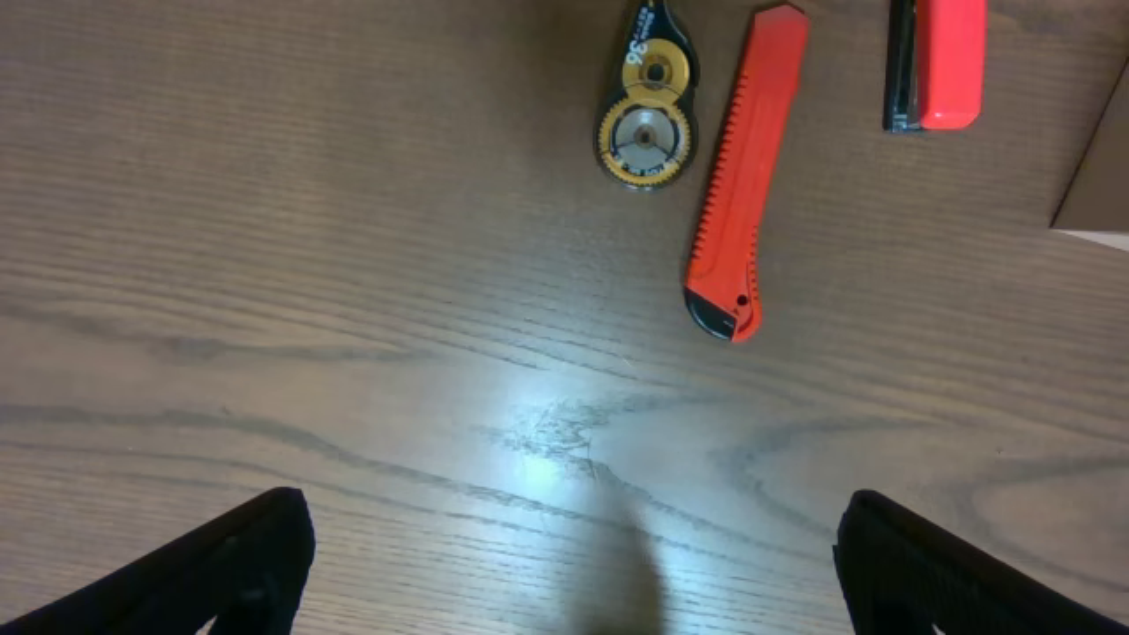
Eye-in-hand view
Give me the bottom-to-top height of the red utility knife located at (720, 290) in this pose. approx. 1.7 centimetres
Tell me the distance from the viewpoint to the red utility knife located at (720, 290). approx. 26.0 centimetres
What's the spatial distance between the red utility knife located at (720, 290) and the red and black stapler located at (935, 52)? approx. 12.2 centimetres
